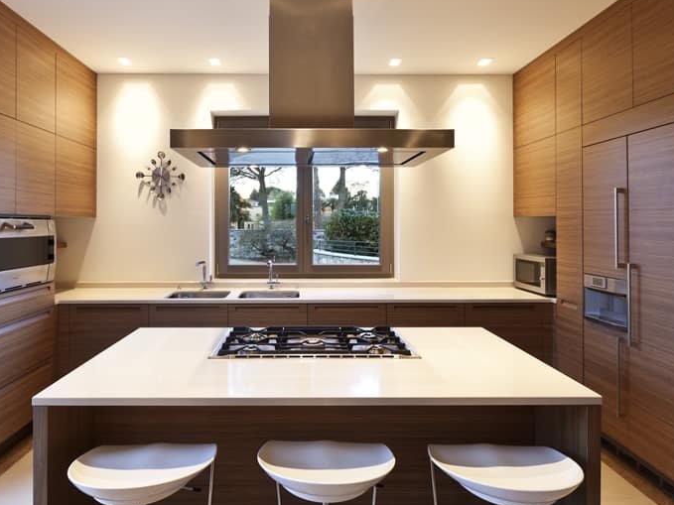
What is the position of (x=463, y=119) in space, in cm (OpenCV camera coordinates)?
(109, -116, 409)

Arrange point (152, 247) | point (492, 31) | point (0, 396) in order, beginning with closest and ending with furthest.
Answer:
point (0, 396) → point (492, 31) → point (152, 247)

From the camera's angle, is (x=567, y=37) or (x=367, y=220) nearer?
(x=567, y=37)

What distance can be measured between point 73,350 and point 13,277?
0.84 metres

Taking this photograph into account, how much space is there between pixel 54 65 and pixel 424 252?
10.6 ft

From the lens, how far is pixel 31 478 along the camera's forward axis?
2.61 meters

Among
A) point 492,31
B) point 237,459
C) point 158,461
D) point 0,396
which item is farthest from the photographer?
point 492,31

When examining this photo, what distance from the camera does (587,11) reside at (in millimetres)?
2970

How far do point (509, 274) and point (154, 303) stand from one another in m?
3.00

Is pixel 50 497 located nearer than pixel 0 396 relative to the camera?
Yes

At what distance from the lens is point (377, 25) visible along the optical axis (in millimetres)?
3083

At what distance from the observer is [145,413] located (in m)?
1.83

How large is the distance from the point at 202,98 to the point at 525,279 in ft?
10.3

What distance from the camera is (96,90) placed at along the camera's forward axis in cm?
388

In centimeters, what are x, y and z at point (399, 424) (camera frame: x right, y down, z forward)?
(25, 68, 186)

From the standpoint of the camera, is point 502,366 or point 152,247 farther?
point 152,247

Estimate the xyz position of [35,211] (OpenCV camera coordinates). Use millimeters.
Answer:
(-2027, -273, 3033)

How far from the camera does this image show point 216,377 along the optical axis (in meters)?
1.65

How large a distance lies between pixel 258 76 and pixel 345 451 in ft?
10.9

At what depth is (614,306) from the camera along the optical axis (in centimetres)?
298

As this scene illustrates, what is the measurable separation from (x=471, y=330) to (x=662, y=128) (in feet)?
4.76

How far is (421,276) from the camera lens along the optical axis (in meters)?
4.15

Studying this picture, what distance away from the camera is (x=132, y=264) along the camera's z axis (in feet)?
13.0
